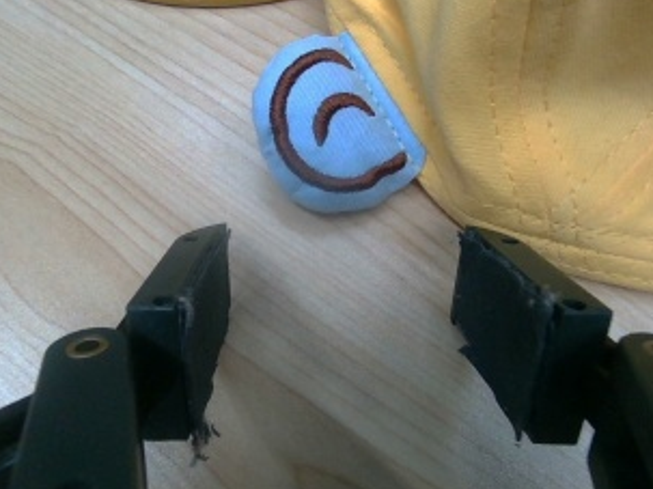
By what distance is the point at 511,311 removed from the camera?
0.077 meters

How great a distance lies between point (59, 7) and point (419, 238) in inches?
5.44

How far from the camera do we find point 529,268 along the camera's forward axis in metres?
0.078

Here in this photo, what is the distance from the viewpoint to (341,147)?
0.361 feet

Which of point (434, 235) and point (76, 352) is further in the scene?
point (434, 235)

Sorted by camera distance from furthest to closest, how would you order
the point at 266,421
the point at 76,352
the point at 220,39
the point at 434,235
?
the point at 220,39, the point at 434,235, the point at 266,421, the point at 76,352

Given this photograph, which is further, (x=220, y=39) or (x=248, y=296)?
(x=220, y=39)

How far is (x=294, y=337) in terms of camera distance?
0.353 feet

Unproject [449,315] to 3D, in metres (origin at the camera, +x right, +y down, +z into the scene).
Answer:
(0.028, 0.017, 0.112)

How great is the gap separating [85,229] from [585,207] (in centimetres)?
12.2

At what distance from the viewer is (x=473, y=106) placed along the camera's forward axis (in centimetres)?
10.9

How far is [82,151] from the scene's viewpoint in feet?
0.412

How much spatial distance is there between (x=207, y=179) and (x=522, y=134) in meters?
0.079

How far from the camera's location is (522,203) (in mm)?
114

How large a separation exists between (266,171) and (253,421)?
0.208 ft

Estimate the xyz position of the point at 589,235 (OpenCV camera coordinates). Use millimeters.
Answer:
(62, -2, 115)

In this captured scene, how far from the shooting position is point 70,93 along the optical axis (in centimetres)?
13.4
